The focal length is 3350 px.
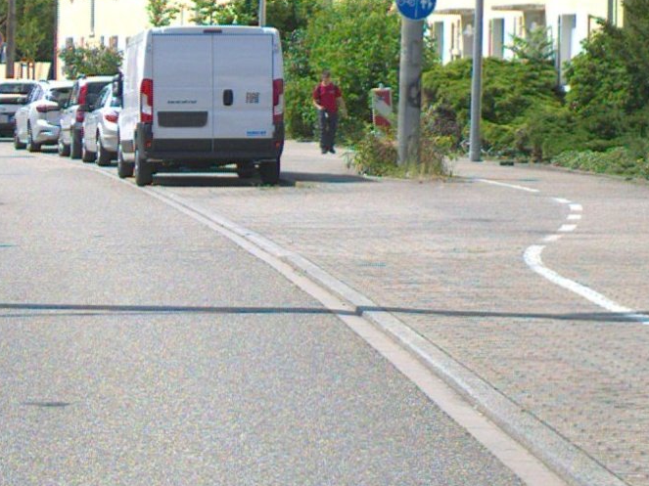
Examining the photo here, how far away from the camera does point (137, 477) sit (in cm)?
1275

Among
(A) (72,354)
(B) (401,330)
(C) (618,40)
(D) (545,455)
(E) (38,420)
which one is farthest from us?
(C) (618,40)

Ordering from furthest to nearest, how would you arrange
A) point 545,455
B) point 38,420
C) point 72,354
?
point 72,354, point 38,420, point 545,455

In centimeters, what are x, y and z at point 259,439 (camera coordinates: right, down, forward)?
(-27, 82, 1406)

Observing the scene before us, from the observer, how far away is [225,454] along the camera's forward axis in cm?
1360

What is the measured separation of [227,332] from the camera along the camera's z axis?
65.9 ft

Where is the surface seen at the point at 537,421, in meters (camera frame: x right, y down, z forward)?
(0.93, 0.77, 14.76)

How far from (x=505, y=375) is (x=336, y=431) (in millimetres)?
2532

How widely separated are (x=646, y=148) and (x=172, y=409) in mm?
36806

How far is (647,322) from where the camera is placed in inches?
817

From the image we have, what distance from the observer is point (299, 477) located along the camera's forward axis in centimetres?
1281

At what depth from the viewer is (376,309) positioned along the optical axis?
858 inches

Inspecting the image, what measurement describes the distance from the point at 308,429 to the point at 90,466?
1.74 m

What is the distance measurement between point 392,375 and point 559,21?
47823 mm

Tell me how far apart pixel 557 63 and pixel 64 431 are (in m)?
48.2

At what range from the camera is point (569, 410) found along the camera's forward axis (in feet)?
50.1

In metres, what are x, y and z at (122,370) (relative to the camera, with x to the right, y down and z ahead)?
(-1.05, 0.66, 17.56)

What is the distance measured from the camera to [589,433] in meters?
14.3

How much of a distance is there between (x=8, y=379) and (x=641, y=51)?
38172 millimetres

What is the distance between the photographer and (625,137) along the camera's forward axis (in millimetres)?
53919

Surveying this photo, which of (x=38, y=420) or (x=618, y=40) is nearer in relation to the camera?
(x=38, y=420)

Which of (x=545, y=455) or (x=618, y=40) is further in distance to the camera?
(x=618, y=40)

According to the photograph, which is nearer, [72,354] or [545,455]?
[545,455]
